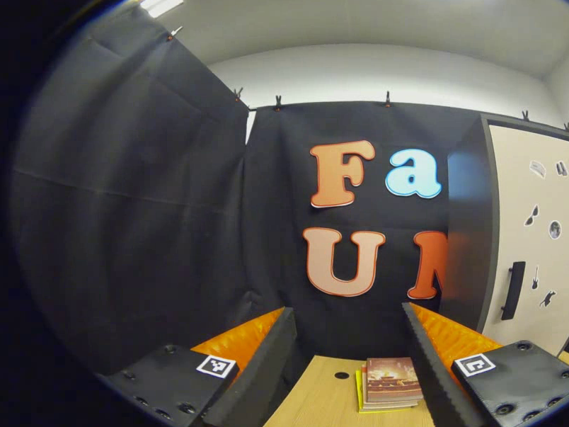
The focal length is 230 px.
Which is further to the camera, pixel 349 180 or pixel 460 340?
pixel 349 180

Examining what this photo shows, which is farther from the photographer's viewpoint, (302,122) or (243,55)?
(243,55)

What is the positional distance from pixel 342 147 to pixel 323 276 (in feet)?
2.106

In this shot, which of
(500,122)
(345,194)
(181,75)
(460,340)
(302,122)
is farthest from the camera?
(302,122)

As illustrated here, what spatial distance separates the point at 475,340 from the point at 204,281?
32.45 inches

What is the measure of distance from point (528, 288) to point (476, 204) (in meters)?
0.264

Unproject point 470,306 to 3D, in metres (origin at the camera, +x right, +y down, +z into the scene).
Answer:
(0.404, 0.258, 0.348)

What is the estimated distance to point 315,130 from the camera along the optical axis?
1024mm

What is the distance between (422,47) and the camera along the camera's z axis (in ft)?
4.027

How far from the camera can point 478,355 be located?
5.0 cm

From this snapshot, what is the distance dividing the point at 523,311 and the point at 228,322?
96.9 centimetres

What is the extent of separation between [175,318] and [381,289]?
76.7 cm

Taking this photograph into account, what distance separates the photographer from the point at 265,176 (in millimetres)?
1040

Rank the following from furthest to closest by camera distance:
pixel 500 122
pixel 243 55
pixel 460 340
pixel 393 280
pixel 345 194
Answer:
pixel 243 55, pixel 345 194, pixel 393 280, pixel 500 122, pixel 460 340

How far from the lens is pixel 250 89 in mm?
1566

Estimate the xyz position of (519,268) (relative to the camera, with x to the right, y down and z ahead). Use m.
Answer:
(0.424, 0.131, 0.237)

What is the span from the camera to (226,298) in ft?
2.784

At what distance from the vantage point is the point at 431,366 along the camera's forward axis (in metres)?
0.061

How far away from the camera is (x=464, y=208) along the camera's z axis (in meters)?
0.460

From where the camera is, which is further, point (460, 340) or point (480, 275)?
point (480, 275)

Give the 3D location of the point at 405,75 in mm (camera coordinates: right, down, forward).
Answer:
(804, -1165, 1186)

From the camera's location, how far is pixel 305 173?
99.2 cm

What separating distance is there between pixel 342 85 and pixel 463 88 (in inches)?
37.23
